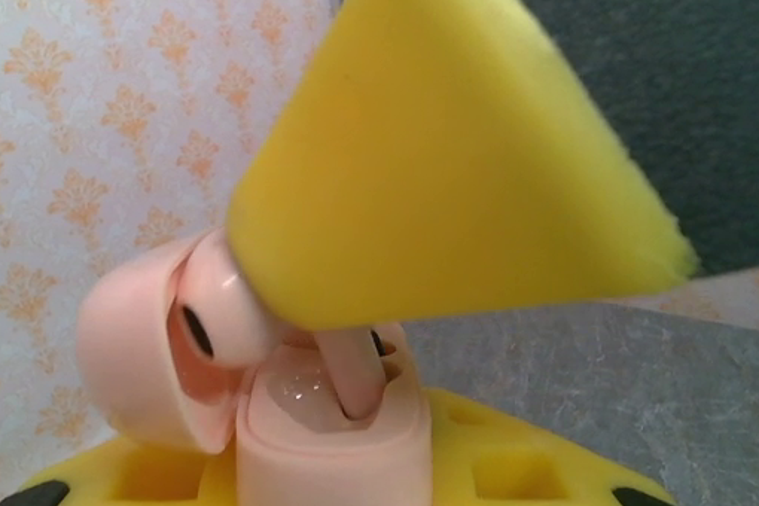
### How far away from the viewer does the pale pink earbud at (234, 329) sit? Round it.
2 in

